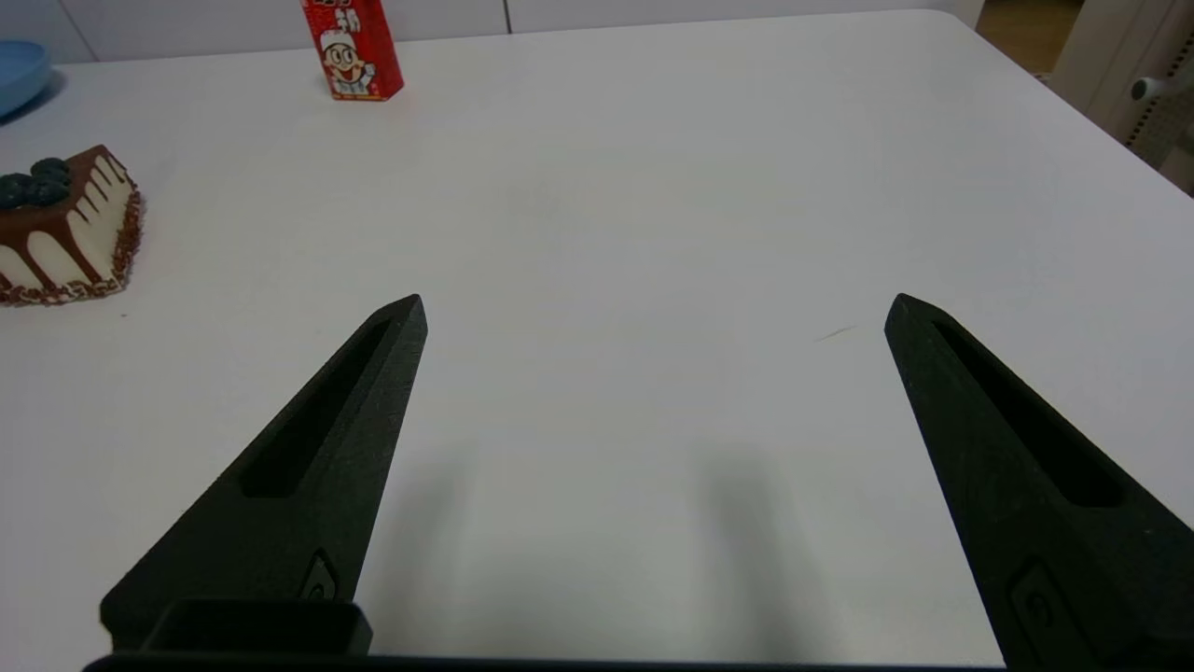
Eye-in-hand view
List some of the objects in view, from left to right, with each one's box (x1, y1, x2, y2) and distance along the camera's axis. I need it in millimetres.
1. chocolate drip cake slice: [0, 146, 141, 304], 286 mm
2. red box: [302, 0, 404, 101], 436 mm

